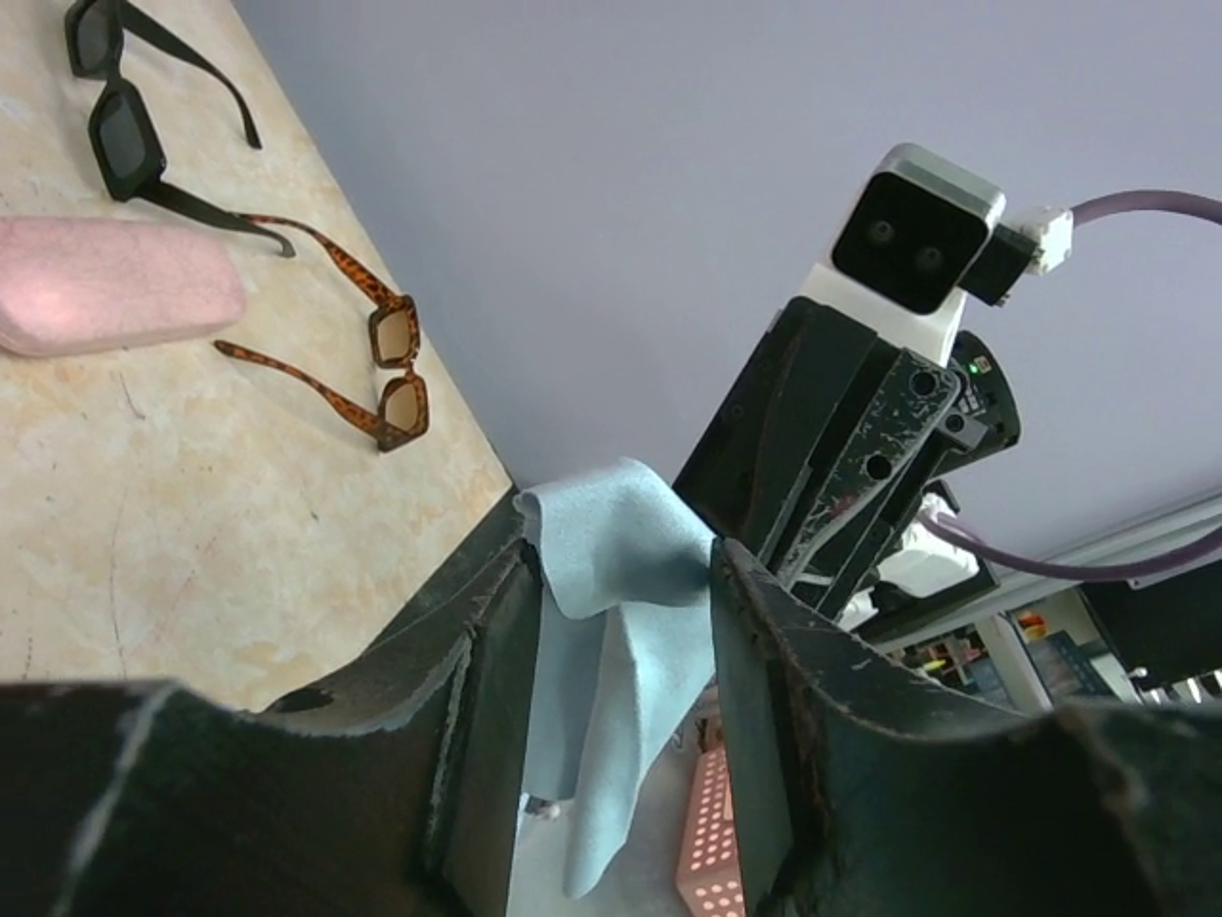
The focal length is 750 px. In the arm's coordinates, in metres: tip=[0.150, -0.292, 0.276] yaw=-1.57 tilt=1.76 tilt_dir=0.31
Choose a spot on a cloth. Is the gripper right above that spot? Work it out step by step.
Cloth: at (625, 629)
Where the gripper would land: (593, 571)
Error right in the image ≈ 0.016 m
Error up in the image ≈ 0.000 m
Image right, in the arm's axes = (cos(yaw), sin(yaw)) = (cos(-1.57), sin(-1.57)) = (0.001, -1.000)
Image up, in the arm's axes = (-sin(yaw), cos(yaw)) = (1.000, 0.001)
Move = error right * image right + error up * image up = 0.016 * (0.001, -1.000) + 0.000 * (1.000, 0.001) = (0.000, -0.016) m
Target = tip + move = (0.150, -0.292) + (0.000, -0.016) = (0.150, -0.308) m
Length of the move = sqrt(0.000^2 + (-0.016)^2) = 0.016 m
Lined up (within 0.02 m)? 0.016 < 0.02, so yes
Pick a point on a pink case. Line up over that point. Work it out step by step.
Pink case: at (86, 285)
Where the gripper would land: (593, 571)
Error right in the image ≈ -0.130 m
Error up in the image ≈ 0.215 m
Image right, in the arm's axes = (cos(yaw), sin(yaw)) = (cos(-1.57), sin(-1.57)) = (0.001, -1.000)
Image up, in the arm's axes = (-sin(yaw), cos(yaw)) = (1.000, 0.001)
Move = error right * image right + error up * image up = -0.130 * (0.001, -1.000) + 0.215 * (1.000, 0.001) = (0.215, 0.130) m
Target = tip + move = (0.150, -0.292) + (0.215, 0.130) = (0.365, -0.162) m
Length of the move = sqrt(0.215^2 + 0.130^2) = 0.251 m
Lined up before the move (within 0.02 m)? 0.251 >= 0.02, so no
